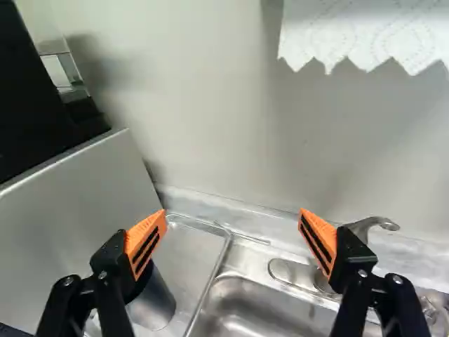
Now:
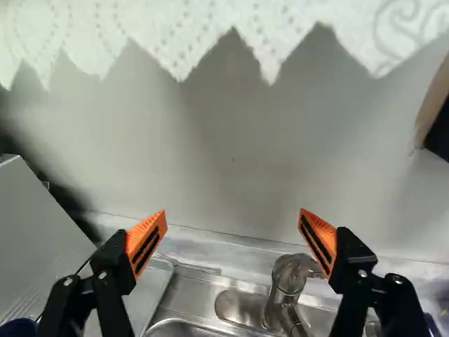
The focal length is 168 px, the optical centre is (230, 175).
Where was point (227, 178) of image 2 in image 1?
[294, 159]
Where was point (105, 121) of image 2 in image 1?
[199, 107]
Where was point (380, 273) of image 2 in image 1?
[424, 253]
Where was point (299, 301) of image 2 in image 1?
hidden
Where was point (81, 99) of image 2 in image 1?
[183, 88]
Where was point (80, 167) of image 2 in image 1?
[164, 145]
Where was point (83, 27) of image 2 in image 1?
[202, 30]
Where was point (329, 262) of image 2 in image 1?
on the gripper
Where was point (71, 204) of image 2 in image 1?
hidden
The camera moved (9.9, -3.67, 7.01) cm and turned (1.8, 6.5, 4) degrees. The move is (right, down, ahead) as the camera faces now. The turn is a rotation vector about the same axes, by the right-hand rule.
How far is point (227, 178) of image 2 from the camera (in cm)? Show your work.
Same point in image 1: (294, 159)
Lens distortion: small
With the camera's turn undone = (294, 159) rotated by (-1.8, -6.5, -4) degrees = (272, 161)
Shift in x = 272 - 227 = 45 px
Pixels from centre = 272 - 230 = 42 px
Depth = (focal length * move right - pixels from centre * move ahead) / shift = (168 * 9.9 - 42 * 7.01) / 45 = (1663.2 - 294.42) / 45 = 1368.78 / 45 = 30.4 cm
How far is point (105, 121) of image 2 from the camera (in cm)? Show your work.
Same point in image 1: (199, 107)
Lens distortion: small
With the camera's turn undone = (199, 107) rotated by (-1.8, -6.5, -4) degrees = (175, 114)
Shift in x = 175 - 105 = 70 px
Pixels from centre = 175 - 230 = -55 px
Depth = (focal length * move right - pixels from centre * move ahead) / shift = (168 * 9.9 - (-55) * 7.01) / 70 = (1663.2 - (-385.55)) / 70 = 2048.75 / 70 = 29.3 cm
